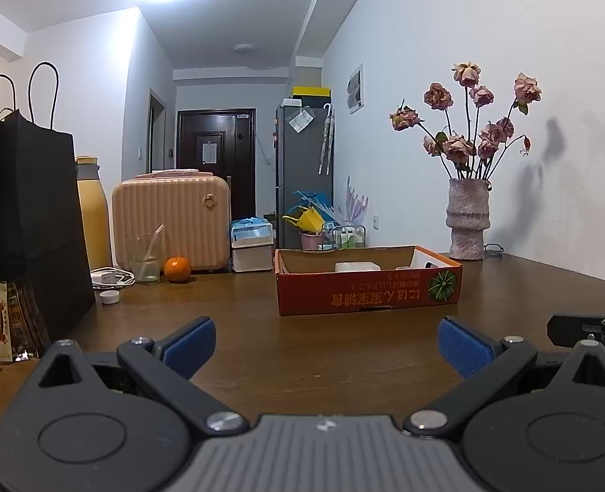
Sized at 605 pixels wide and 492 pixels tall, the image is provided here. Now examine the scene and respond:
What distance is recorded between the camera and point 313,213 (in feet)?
10.120

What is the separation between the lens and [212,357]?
41.5cm

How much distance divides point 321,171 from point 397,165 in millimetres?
1575

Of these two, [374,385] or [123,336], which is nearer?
[374,385]

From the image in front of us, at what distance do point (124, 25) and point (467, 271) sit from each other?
3392 millimetres

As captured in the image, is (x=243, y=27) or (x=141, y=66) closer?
(x=141, y=66)

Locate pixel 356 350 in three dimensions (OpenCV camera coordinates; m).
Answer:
(0.068, 0.135, 0.432)

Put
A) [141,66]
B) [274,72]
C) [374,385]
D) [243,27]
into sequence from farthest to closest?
[274,72]
[243,27]
[141,66]
[374,385]

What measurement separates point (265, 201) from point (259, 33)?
241.9 cm

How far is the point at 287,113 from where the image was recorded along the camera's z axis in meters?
3.308

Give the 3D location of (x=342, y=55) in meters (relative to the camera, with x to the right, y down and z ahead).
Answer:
(0.352, -1.762, 2.898)

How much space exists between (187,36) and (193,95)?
142.0 cm

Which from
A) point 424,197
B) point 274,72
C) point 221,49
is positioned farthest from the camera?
point 274,72

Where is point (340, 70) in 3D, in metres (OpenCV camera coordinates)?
(0.341, -1.655, 3.010)

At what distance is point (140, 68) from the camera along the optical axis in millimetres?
2883

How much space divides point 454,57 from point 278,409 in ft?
4.845

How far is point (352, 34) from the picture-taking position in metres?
2.552

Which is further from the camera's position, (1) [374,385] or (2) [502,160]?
(2) [502,160]

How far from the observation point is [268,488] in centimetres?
4.3

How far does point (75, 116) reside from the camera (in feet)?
8.213

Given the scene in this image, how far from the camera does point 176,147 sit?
15.611 ft

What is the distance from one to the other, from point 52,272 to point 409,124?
2.667ft

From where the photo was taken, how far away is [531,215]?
0.908 meters
